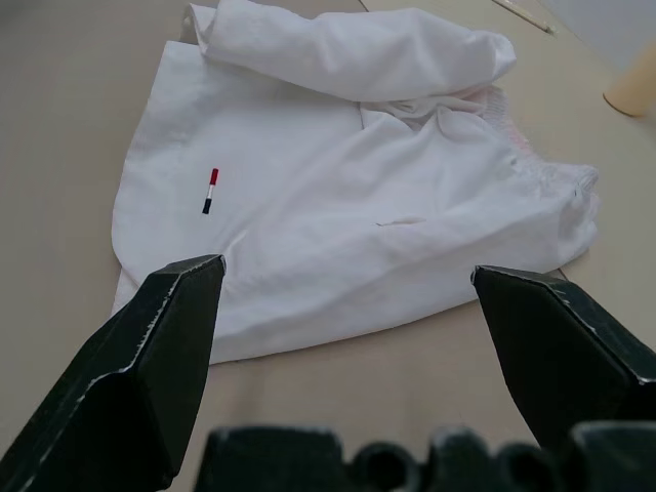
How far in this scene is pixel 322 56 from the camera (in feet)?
0.96

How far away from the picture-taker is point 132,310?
6.5cm

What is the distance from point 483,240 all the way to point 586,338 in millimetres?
181

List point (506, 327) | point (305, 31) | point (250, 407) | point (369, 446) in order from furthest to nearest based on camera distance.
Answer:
point (305, 31), point (250, 407), point (506, 327), point (369, 446)

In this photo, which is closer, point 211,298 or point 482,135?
point 211,298

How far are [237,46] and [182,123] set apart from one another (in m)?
0.07

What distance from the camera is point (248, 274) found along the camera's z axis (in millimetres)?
208

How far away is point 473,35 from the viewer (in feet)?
1.02

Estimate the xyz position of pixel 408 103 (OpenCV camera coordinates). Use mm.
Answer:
(70, -118, 333)

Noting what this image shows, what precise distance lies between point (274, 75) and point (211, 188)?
0.11 m

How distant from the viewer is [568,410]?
0.07 meters

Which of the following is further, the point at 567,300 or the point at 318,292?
the point at 318,292

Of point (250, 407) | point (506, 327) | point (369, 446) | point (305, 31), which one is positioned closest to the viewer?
point (369, 446)

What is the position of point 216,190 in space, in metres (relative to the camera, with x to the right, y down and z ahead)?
(-0.065, -0.034, 0.249)

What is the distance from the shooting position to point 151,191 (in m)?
0.24

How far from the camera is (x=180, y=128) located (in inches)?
10.64

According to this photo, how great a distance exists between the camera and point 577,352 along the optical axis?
0.211 ft

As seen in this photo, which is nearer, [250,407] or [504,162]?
[250,407]

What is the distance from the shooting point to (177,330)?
0.07 metres

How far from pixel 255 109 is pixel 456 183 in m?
0.16

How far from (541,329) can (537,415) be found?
16 mm

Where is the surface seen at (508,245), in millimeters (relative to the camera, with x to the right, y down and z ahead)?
(113, 0, 246)
